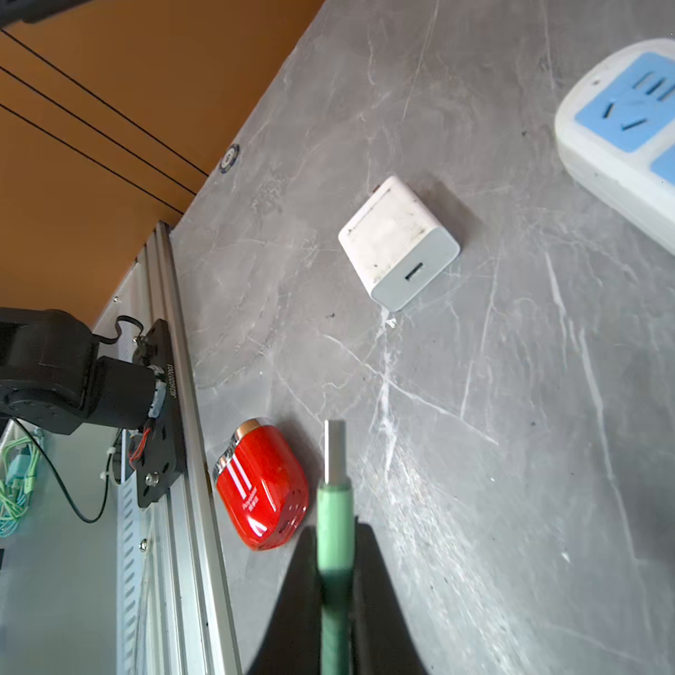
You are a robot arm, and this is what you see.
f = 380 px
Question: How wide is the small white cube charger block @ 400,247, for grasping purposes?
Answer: 51mm.

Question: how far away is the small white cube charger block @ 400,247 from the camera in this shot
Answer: 210mm.

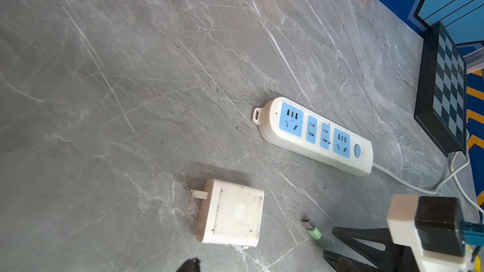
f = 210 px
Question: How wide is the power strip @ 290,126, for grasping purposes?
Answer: 55mm.

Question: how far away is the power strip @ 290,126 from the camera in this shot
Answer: 260mm.

